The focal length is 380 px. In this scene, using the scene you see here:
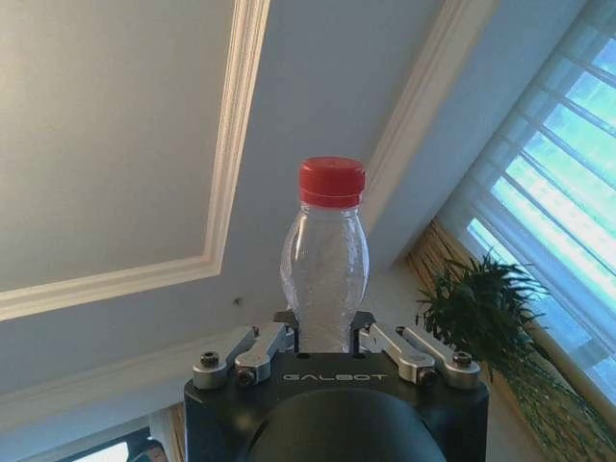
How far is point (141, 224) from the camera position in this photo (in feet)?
6.801

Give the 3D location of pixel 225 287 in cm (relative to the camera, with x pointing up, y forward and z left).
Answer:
(-39.3, 273.2, 56.9)

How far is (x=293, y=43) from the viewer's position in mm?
1578

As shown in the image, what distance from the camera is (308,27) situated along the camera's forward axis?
1.552m

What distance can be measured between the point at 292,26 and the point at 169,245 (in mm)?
1438

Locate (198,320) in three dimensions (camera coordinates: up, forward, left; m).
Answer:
(-0.668, 2.888, 0.810)

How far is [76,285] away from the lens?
2.138 m

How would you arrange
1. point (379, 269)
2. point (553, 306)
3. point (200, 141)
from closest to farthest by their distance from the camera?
point (200, 141) < point (553, 306) < point (379, 269)

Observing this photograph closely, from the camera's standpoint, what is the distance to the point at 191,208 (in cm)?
215.9

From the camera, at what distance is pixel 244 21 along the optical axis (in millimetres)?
1488

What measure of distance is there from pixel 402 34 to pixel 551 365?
221.1cm

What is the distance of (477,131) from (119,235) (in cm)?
220.5

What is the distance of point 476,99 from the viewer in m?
2.076

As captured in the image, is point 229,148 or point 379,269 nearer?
point 229,148

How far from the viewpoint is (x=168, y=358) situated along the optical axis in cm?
295.4

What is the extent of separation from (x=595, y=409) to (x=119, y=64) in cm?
307.1

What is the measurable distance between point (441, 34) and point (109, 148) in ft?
5.469

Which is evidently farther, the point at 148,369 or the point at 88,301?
the point at 148,369

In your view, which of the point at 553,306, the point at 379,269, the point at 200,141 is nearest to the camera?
the point at 200,141

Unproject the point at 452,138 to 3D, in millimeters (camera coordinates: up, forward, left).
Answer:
(571, 2252, -893)

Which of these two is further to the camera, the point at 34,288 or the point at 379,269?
the point at 379,269

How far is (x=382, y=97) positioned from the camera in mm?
2059

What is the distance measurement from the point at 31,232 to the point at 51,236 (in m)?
0.087
